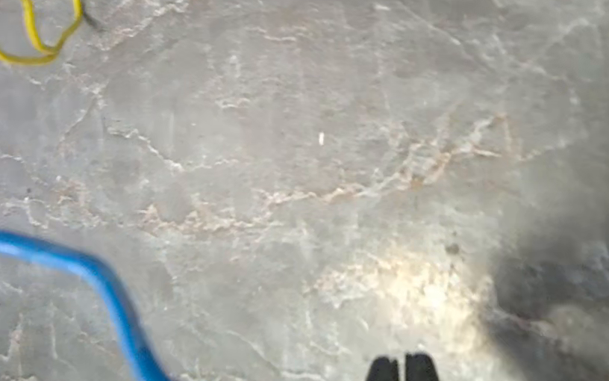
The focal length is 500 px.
In the actual world, the surface at x=119, y=148 is how far from the surface at x=454, y=301?
(a) 30 cm
(b) 7 cm
(c) 14 cm
(d) 3 cm
Answer: c
i need the depth for the surface at x=119, y=148
(a) 21 cm
(b) 42 cm
(c) 86 cm
Answer: a
Depth to the surface at x=454, y=301, please.
(a) 38 cm
(b) 11 cm
(c) 68 cm
(d) 21 cm
Answer: b
Tell me how far into the scene the surface at x=319, y=69 sits, measured from the camera.
(a) 13 cm
(b) 22 cm
(c) 8 cm
Answer: a
In this picture, how far from the camera is the surface at x=248, y=169?
(a) 16 cm
(b) 11 cm
(c) 22 cm
Answer: a
